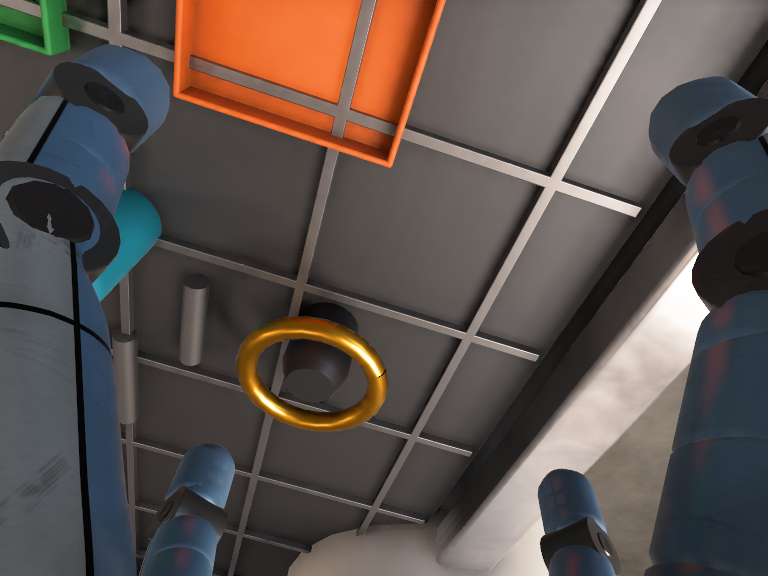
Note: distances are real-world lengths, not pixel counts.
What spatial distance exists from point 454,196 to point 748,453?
0.301m

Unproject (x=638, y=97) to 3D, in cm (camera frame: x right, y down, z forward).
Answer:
(14.8, -11.1, 28.7)

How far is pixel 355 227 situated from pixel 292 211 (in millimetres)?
47

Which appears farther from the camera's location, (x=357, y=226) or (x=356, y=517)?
(x=356, y=517)

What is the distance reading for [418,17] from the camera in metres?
0.271

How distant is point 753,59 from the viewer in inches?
10.65

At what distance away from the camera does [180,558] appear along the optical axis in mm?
127

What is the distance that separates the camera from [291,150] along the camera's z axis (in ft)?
1.084

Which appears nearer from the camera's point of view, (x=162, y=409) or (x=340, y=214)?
(x=340, y=214)

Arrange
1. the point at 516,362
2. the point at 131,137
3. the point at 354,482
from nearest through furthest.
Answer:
1. the point at 131,137
2. the point at 516,362
3. the point at 354,482

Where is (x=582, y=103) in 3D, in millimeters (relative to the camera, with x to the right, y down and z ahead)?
(117, -109, 293)

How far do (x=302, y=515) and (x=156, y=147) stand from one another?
46.3cm

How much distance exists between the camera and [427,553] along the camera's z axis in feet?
1.826

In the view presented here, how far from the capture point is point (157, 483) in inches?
23.61

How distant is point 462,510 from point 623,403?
0.229 meters

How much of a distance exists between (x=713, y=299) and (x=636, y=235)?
0.334 metres

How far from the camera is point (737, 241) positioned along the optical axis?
64 millimetres

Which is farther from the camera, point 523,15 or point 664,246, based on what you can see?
point 664,246

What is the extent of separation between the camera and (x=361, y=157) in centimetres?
30.5

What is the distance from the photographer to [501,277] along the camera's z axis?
0.360 meters

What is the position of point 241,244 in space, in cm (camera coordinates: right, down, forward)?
(-10.9, -3.3, 38.0)

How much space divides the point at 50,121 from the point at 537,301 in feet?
1.151

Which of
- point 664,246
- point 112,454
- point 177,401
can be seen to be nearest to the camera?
point 112,454
